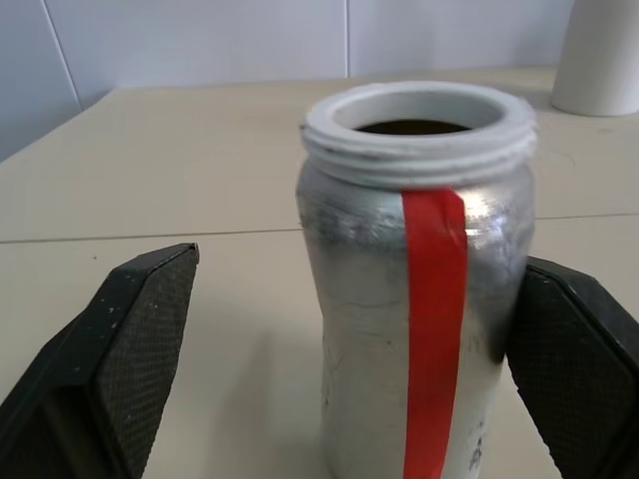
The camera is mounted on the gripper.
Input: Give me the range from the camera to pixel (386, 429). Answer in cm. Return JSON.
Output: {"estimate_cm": 9.1}
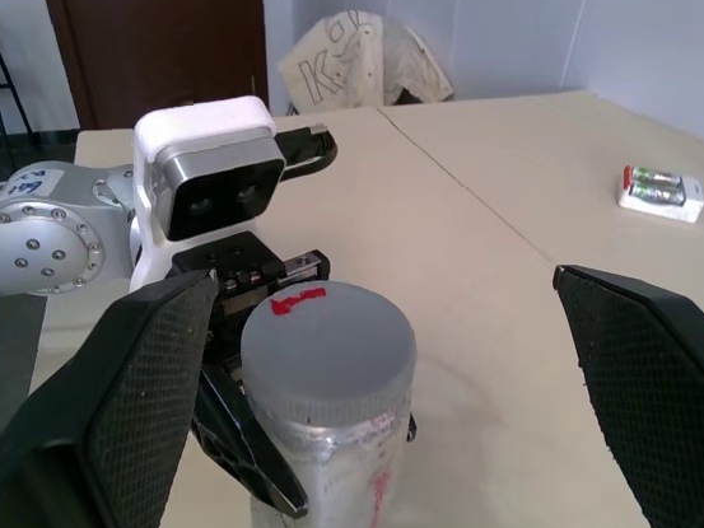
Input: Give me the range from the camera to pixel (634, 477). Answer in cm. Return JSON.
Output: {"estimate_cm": 7.7}
